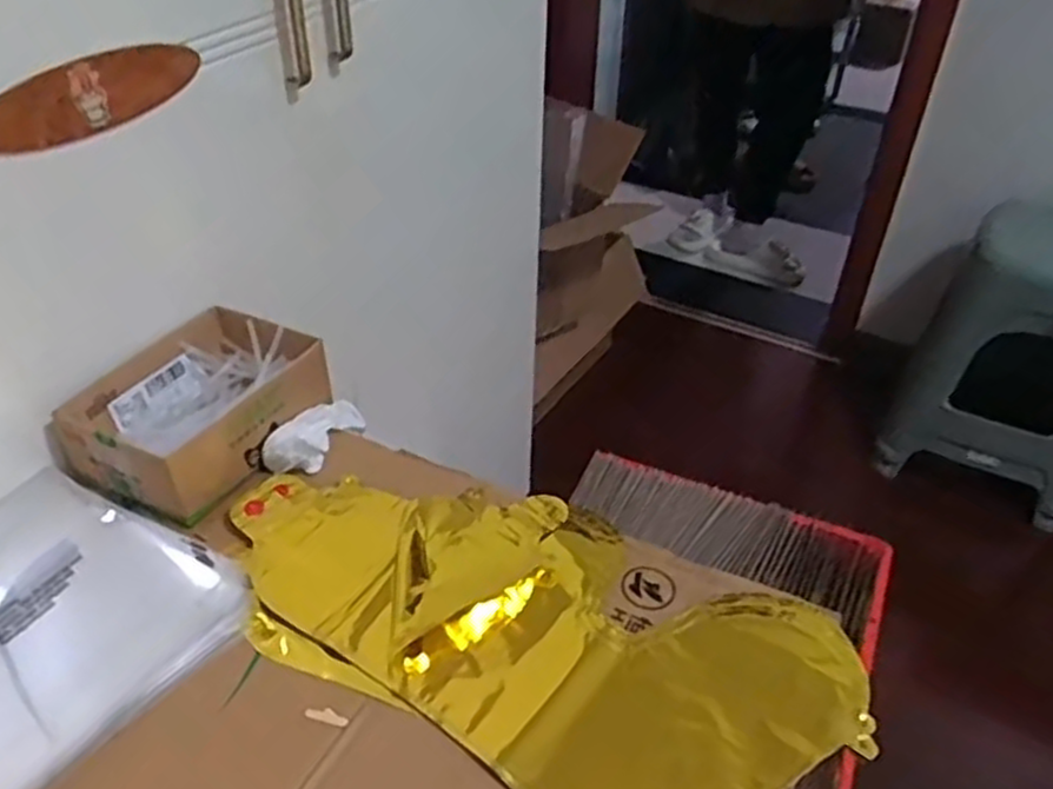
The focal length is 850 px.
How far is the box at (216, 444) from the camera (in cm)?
69.3
